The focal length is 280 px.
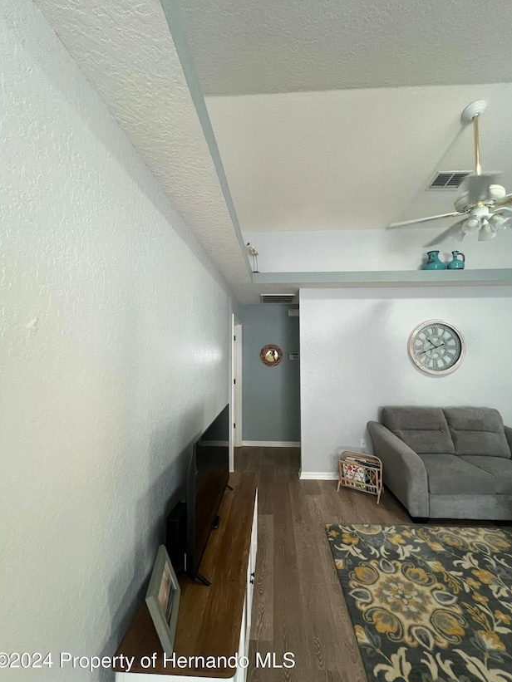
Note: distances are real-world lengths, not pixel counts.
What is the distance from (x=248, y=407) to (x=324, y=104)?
13.3 feet

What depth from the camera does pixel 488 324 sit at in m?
3.59

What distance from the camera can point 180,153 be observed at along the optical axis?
1.08m

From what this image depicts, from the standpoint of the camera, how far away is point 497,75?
1.50 m

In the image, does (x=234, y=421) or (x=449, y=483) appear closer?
(x=449, y=483)

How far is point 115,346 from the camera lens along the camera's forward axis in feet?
3.09

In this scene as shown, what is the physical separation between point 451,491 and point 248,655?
215cm

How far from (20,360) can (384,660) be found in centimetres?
212

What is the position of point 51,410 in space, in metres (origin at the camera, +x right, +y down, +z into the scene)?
(-0.49, 0.16, 0.68)

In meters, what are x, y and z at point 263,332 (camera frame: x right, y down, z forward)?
(0.12, -0.15, 4.80)

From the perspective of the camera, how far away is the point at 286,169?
7.69 ft

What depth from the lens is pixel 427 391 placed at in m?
3.60

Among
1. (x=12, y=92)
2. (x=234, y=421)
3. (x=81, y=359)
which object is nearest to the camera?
(x=12, y=92)

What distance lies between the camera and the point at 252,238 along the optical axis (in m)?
3.74

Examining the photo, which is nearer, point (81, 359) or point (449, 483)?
point (81, 359)

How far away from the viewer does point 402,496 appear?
274cm

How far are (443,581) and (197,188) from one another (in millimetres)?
2877

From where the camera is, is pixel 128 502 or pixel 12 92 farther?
pixel 128 502

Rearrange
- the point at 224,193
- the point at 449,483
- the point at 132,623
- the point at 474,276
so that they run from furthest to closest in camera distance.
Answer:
the point at 474,276 > the point at 449,483 > the point at 224,193 > the point at 132,623

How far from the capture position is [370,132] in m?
1.93

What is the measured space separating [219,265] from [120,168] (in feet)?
5.14

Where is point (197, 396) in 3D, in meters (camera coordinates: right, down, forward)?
(-0.41, 0.38, 1.97)

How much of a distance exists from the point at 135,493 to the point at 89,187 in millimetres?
1044
